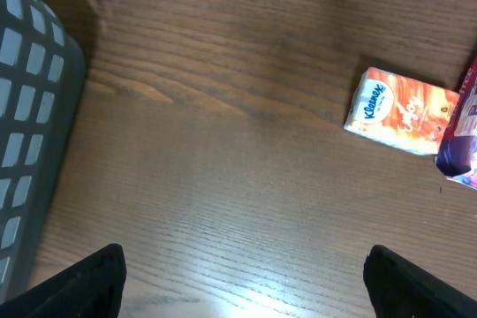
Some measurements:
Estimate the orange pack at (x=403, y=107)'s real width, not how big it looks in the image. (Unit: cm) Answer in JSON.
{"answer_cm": 8}
